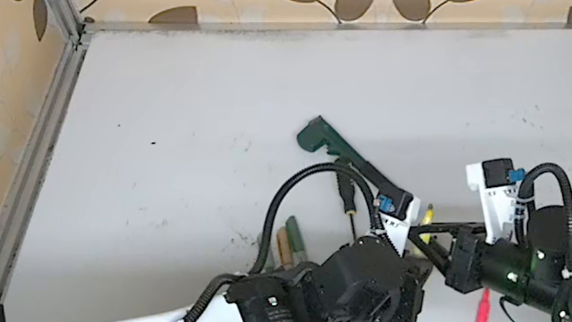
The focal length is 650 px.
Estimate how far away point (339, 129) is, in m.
1.082
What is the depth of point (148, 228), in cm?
97.5
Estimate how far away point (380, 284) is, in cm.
56.6
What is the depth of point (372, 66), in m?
1.257
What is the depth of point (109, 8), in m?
1.231
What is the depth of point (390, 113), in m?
1.098
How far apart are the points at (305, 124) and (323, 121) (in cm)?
3.0
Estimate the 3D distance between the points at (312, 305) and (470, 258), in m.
0.189
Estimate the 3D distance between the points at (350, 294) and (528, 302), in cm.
21.5
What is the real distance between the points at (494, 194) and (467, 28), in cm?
56.1
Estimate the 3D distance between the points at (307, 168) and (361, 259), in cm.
17.1
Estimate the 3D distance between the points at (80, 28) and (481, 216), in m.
0.892
